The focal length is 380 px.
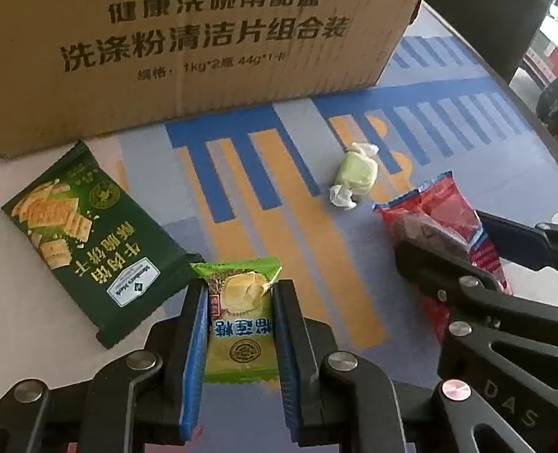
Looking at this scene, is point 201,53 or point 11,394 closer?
point 11,394

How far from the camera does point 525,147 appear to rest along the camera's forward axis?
0.793 feet

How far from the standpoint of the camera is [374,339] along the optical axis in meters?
0.153

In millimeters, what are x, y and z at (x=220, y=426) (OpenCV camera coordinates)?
(-20, 75, 125)

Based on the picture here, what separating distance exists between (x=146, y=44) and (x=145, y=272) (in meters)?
0.091

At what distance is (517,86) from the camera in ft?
5.365

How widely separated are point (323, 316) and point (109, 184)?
0.107 m

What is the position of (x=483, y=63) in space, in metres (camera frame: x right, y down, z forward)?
(0.193, -0.144, 0.285)

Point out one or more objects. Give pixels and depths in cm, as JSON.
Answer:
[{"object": "small light-green candy packet", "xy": [238, 330], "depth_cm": 10.9}, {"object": "pale green wrapped candy", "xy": [356, 174], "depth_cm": 17.8}, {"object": "dark green cracker packet", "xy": [86, 232], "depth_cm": 13.6}]

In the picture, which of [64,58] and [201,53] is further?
[201,53]

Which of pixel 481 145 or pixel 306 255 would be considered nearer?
pixel 306 255

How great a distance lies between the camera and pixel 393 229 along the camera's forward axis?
0.171 meters

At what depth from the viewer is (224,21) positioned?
0.137 m

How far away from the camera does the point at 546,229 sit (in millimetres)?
143

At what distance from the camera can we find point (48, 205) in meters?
0.137

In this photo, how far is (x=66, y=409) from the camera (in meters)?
0.064

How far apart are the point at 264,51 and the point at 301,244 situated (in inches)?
3.56

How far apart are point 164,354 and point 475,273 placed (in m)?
0.109
